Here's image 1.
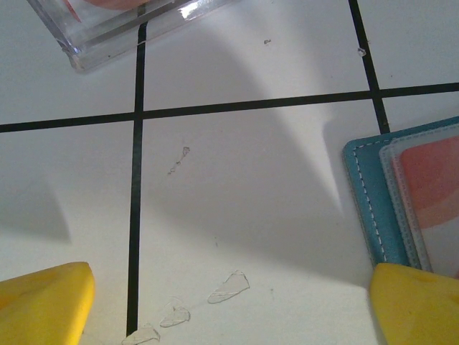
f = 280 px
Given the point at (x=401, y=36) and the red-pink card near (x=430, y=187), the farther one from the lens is the point at (x=401, y=36).
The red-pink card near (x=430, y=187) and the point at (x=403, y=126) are three centimetres apart.
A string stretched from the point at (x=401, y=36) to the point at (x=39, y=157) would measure sixteen centimetres.
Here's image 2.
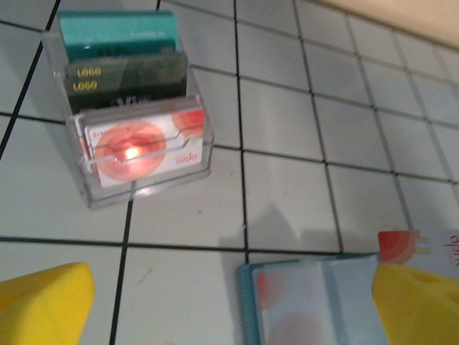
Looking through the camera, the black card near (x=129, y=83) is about twenty-one centimetres away.
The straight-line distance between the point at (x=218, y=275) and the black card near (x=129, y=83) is sixteen centimetres.
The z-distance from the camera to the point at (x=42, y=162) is twenty-two centimetres.
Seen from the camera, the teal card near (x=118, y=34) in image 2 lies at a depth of twenty-one centimetres.
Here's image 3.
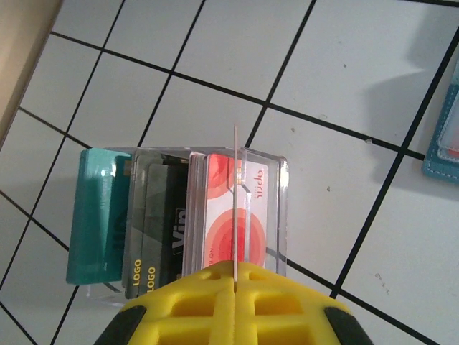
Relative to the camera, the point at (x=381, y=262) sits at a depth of eighteen centimetres.
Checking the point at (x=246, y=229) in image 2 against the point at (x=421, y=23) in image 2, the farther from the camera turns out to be the point at (x=421, y=23) in image 2.
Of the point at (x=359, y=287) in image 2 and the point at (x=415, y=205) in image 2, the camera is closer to the point at (x=359, y=287) in image 2.
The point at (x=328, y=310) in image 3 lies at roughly six centimetres from the camera.
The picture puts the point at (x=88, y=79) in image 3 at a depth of thirty-one centimetres.
